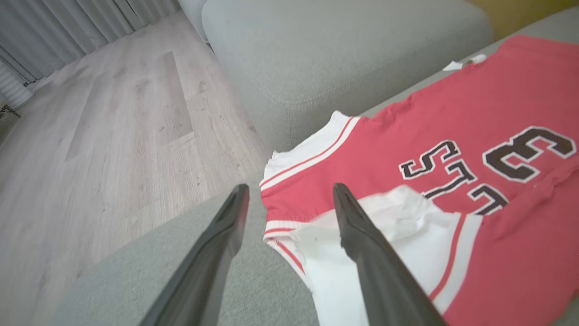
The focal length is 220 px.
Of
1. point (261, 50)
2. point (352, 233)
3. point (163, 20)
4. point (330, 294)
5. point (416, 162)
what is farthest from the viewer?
point (163, 20)

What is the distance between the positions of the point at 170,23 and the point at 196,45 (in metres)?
1.054

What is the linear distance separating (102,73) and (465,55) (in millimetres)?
2533

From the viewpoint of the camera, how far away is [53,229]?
33.06 inches

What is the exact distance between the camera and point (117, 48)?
224.4 centimetres

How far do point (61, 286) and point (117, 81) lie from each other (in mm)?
1551

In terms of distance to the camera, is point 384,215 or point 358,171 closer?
point 384,215

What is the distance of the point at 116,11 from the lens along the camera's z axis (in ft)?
7.774

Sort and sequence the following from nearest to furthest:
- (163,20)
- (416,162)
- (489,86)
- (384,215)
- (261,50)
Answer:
1. (384,215)
2. (416,162)
3. (489,86)
4. (261,50)
5. (163,20)

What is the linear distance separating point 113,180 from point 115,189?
0.073 m

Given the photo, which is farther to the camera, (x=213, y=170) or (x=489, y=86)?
(x=213, y=170)

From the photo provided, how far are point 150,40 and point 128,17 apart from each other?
813 mm

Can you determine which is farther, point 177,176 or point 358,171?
point 177,176

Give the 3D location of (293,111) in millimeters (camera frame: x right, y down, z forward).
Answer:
(9, -115, 417)

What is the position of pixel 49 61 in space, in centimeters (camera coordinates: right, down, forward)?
(-273.7, -127.2, 235.3)

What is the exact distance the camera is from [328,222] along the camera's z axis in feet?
0.683

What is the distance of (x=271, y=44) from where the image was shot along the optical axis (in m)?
0.524

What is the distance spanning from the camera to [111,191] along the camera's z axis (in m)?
0.893

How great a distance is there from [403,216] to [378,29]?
43.3cm

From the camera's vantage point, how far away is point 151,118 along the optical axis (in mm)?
1166

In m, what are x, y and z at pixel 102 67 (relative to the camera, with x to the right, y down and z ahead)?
(-1.742, -0.982, 1.984)

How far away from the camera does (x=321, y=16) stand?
535 millimetres

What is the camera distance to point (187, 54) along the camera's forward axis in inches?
63.51
